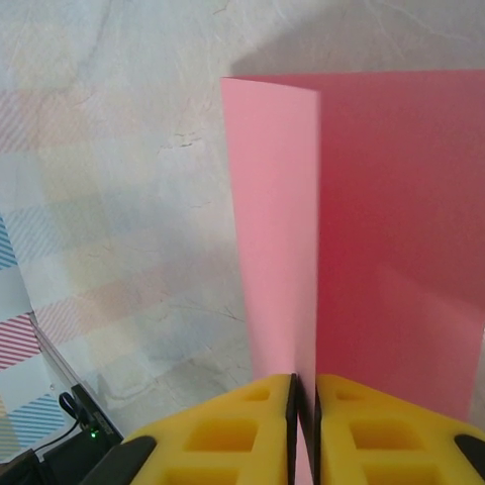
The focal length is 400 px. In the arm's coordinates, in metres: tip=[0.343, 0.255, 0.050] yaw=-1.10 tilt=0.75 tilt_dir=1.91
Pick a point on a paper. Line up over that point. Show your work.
Paper: at (416, 161)
Where the gripper would land: (384, 328)
Offset right in the picture ≈ 0.007 m
Offset up in the picture ≈ 0.050 m
Picture right, in the arm's axes = (cos(yaw), sin(yaw)) = (cos(-1.10), sin(-1.10)) = (0.454, -0.891)
Picture up, in the arm's axes = (-sin(yaw), cos(yaw)) = (0.891, 0.454)
Move = offset right · picture right + offset up · picture up = 0.007 · (0.454, -0.891) + 0.050 · (0.891, 0.454) = (0.048, 0.016) m
New position = tip + move = (0.343, 0.255) + (0.048, 0.016) = (0.391, 0.271) m
Distance to move = √(0.048² + 0.016²) = 0.051 m
Lined up already (within 0.02 m)? 0.051 ≥ 0.02, so no
